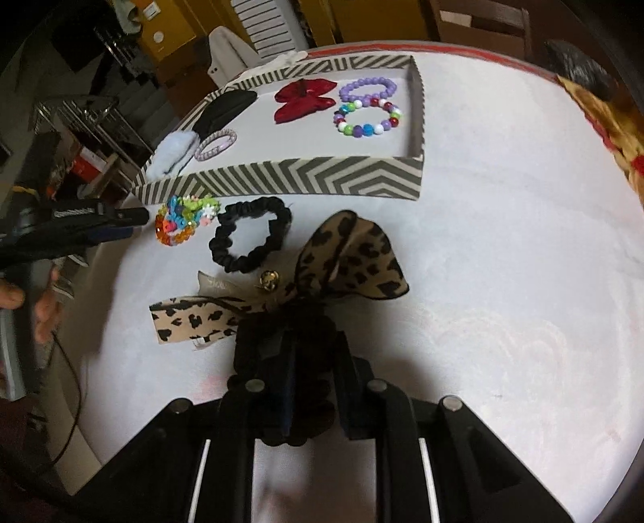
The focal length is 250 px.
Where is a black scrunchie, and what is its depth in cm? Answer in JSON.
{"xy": [258, 207], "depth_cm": 18.0}
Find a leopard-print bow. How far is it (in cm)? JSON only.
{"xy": [347, 256], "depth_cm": 10.3}
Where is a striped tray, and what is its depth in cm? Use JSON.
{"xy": [394, 177], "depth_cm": 13.6}
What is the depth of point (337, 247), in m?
0.101
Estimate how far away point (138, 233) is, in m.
0.248
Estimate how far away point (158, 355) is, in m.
0.163
